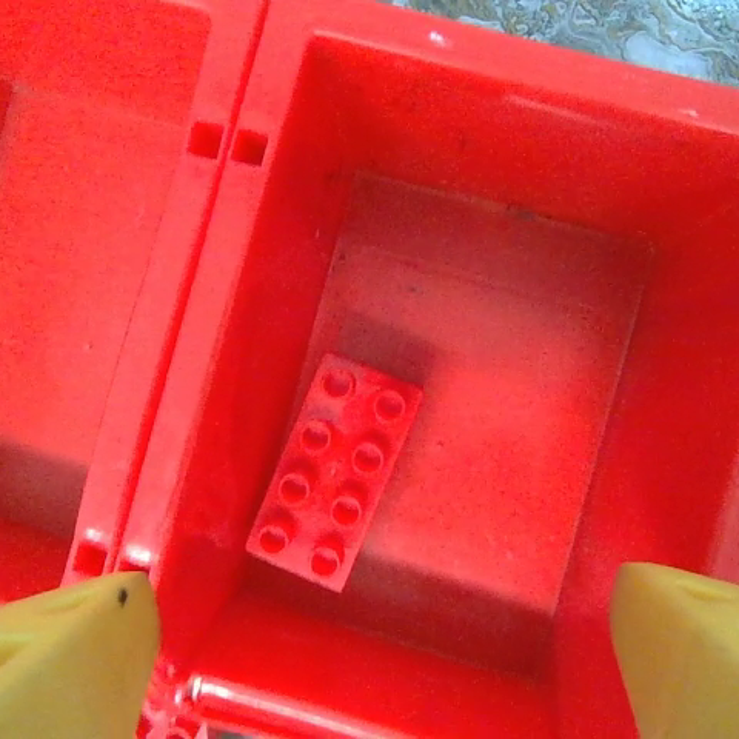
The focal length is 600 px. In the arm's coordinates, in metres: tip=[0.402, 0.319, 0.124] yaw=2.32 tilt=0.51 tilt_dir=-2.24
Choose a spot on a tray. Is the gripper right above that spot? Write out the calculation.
Tray: at (230, 308)
Where the gripper would land: (408, 499)
Gap right in the image ~ -0.032 m
Gap up in the image ~ 0.050 m
Image right, in the arm's axes = (cos(yaw), sin(yaw)) = (cos(2.32), sin(2.32)) = (-0.681, 0.732)
Image up, in the arm's axes = (-sin(yaw), cos(yaw)) = (-0.732, -0.681)
Move = gap right * image right + gap up * image up = -0.032 * (-0.681, 0.732) + 0.050 * (-0.732, -0.681) = (-0.015, -0.057) m
Goal = tip + move = (0.402, 0.319) + (-0.015, -0.057) = (0.387, 0.262) m
Distance to move = sqrt((-0.015)**2 + (-0.057)**2) = 0.059 m
Lined up (within 0.02 m)? 0.059 >= 0.02, so no
